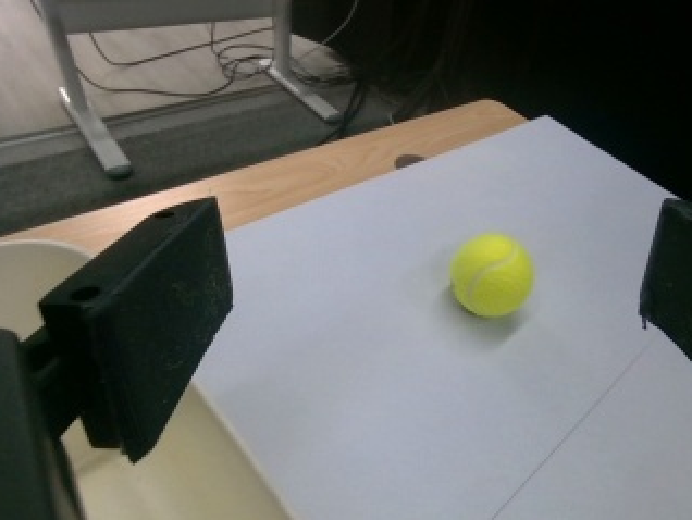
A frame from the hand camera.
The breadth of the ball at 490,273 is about 6 centimeters.
